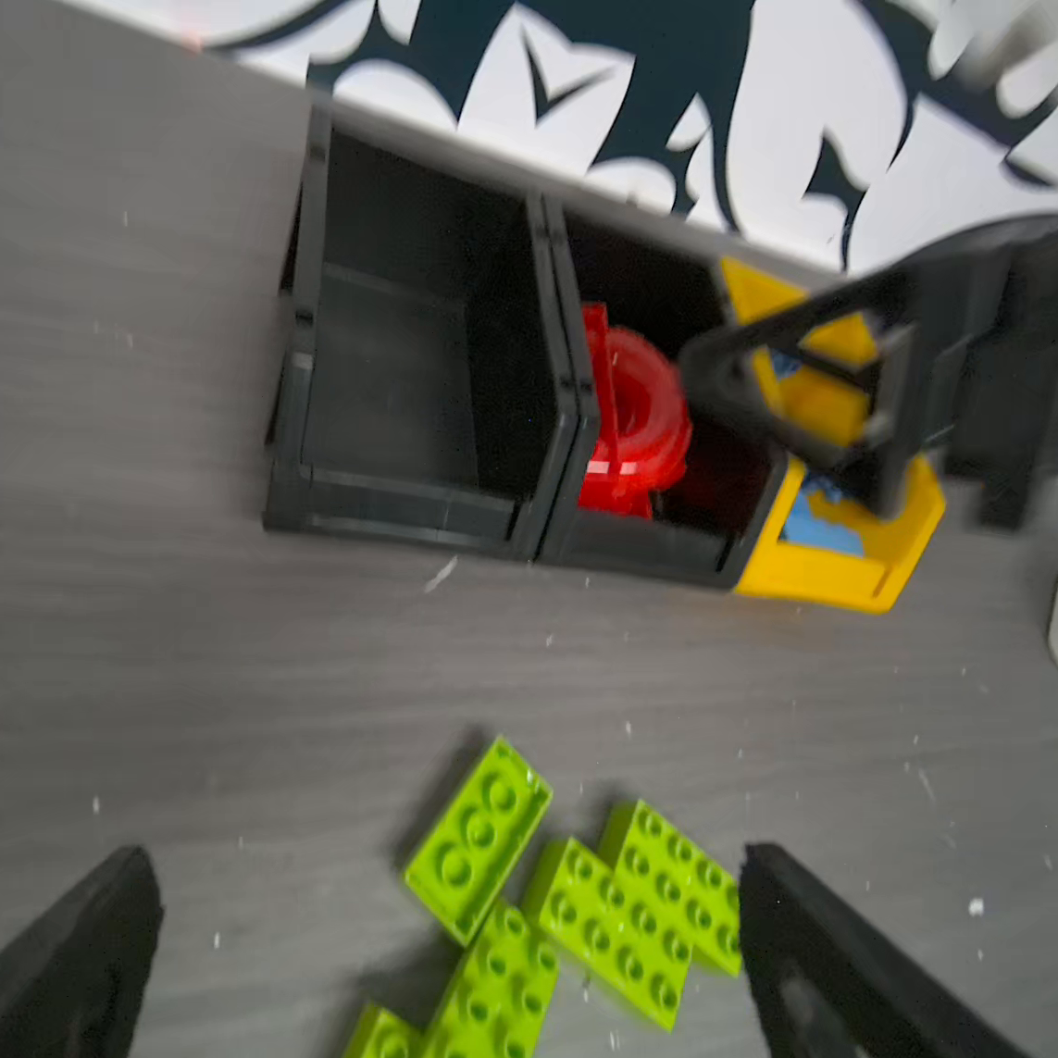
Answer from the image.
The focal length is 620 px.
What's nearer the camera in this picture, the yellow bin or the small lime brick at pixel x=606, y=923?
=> The small lime brick.
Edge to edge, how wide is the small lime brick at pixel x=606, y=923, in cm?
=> About 3.7 centimetres.
